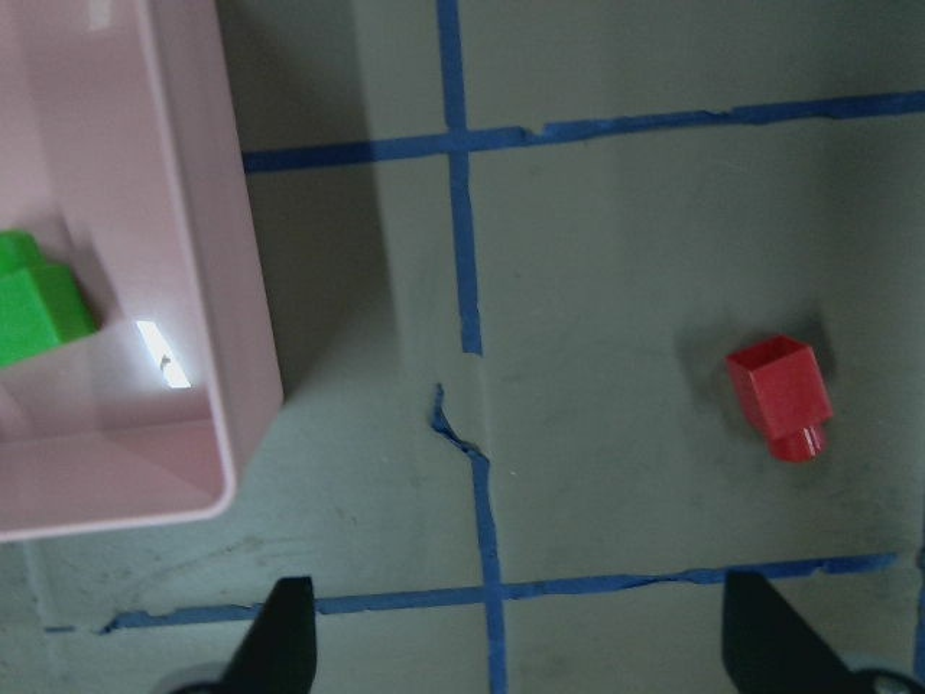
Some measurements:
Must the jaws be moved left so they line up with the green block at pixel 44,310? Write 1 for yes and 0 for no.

1

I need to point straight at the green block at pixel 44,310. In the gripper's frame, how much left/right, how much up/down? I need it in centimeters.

In the tool frame, pointing the fingers straight at the green block at pixel 44,310 calls for a shift of 20.4 cm to the left and 5.8 cm up.

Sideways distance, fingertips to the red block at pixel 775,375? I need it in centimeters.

Roughly 13.2 cm to the right for the red block at pixel 775,375.

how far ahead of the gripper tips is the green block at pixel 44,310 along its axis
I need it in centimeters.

About 15.2 cm along the axis.

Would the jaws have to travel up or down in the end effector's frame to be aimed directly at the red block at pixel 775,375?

To aim directly at the red block at pixel 775,375, the end effector must shift, in its own frame, up.

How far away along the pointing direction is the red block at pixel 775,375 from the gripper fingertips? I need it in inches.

6.2 in forward.

